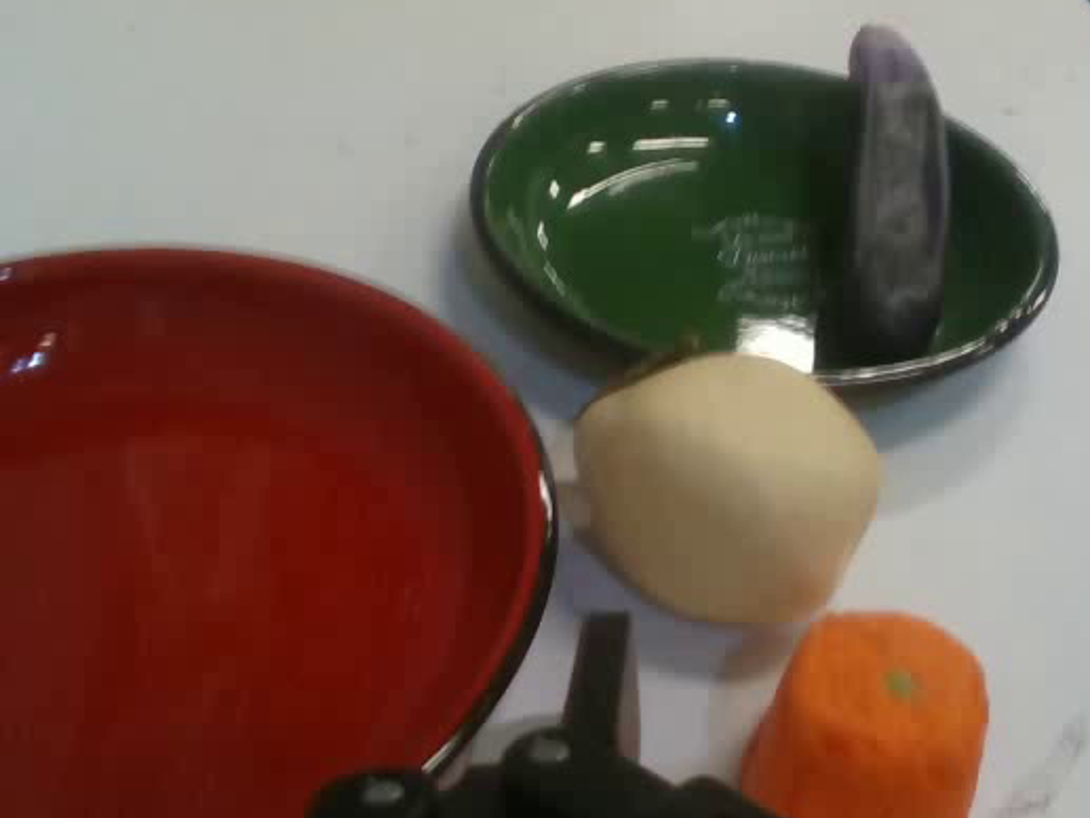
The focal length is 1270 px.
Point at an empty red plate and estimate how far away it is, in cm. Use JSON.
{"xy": [232, 523], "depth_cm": 37.6}
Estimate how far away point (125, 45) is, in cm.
58.4
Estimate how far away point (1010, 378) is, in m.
0.474
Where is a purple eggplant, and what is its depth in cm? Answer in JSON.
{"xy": [899, 188], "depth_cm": 47.1}
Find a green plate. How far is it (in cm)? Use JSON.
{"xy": [633, 201], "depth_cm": 52.9}
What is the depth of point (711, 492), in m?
0.336
